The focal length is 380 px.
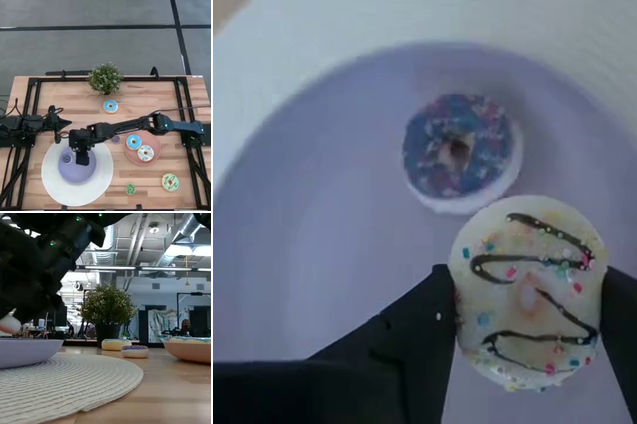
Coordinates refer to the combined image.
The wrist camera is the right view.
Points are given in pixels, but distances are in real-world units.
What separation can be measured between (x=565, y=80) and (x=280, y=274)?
0.471 ft

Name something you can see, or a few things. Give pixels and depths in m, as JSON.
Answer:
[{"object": "small purple donut", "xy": [459, 146], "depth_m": 0.147}, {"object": "purple plate", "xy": [300, 271], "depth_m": 0.179}]

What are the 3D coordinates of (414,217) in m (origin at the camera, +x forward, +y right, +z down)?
(0.164, -0.004, 0.002)

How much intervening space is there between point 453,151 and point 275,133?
0.083 m

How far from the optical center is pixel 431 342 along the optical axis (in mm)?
77

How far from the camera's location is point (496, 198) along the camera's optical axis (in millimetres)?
138

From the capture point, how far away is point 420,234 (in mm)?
162

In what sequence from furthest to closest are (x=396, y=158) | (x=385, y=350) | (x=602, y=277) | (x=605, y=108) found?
(x=396, y=158)
(x=605, y=108)
(x=602, y=277)
(x=385, y=350)

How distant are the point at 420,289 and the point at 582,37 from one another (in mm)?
123

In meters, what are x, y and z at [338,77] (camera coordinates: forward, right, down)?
(0.173, -0.036, -0.058)

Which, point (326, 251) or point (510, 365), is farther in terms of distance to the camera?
point (326, 251)

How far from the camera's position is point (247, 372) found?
0.039 metres

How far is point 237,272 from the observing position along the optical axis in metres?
0.180

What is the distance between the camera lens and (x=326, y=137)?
0.176m

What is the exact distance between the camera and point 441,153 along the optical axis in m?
0.148

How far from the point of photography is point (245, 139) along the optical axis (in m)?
0.188

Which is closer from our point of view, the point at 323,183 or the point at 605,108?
the point at 605,108

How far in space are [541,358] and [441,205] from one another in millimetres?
70
